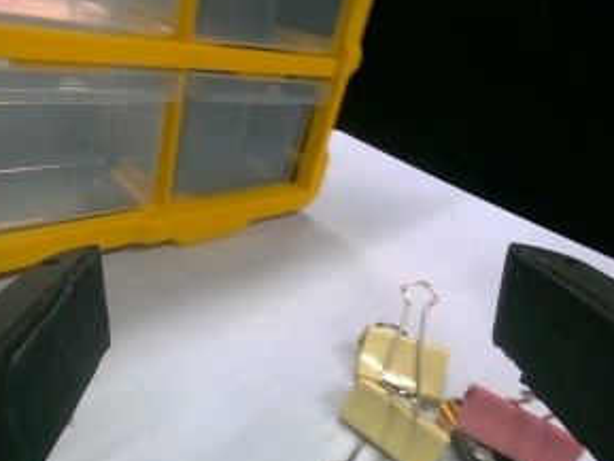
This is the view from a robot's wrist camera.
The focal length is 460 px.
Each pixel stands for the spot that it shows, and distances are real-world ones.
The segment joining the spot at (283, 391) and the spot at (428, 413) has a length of 70mm.
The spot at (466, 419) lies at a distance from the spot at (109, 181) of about 205mm.
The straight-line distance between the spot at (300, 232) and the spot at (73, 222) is 164mm.
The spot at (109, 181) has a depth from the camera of 239mm.
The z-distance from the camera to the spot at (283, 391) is 207mm.
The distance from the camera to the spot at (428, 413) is 222mm.
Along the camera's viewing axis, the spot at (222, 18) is 240mm out.
